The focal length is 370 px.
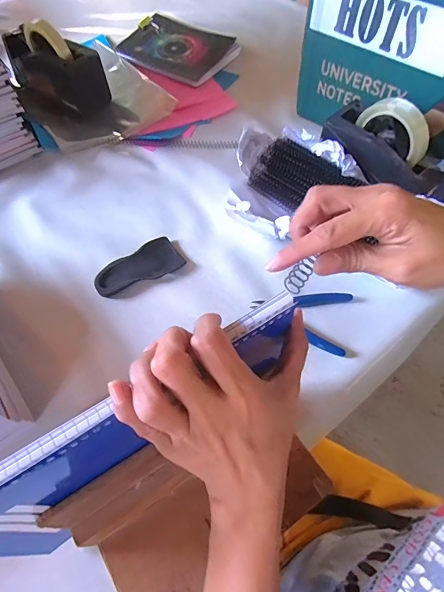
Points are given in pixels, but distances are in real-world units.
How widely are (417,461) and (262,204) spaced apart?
99.7 cm

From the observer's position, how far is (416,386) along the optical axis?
1.209m

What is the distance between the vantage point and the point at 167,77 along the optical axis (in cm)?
71.8

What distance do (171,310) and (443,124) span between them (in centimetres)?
44.9

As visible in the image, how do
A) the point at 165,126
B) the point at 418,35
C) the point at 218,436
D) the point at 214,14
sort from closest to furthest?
the point at 218,436, the point at 418,35, the point at 165,126, the point at 214,14

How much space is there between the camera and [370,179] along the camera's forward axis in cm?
51.6

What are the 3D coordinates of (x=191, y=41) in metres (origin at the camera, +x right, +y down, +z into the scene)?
(-0.062, -0.526, 0.753)

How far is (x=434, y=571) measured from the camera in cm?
22.9

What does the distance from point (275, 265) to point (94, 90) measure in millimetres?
617

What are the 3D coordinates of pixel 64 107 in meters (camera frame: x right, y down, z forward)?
(-0.291, -0.348, 0.673)

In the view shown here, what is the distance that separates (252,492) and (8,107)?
2.099ft

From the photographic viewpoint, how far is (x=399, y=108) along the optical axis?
1.537ft

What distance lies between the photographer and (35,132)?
60.7cm

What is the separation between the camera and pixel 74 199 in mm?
577

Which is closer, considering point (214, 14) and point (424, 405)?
point (214, 14)

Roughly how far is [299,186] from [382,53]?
0.200 m

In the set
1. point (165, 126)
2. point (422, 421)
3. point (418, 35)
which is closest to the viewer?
point (418, 35)

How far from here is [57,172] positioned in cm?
60.1

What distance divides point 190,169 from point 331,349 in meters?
0.365

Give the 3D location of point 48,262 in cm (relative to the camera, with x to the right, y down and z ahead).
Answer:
(-24.8, -4.8, 52.0)

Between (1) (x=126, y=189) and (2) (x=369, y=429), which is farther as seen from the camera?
(2) (x=369, y=429)

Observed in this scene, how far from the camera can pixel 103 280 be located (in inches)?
19.02

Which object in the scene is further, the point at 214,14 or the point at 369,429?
the point at 369,429
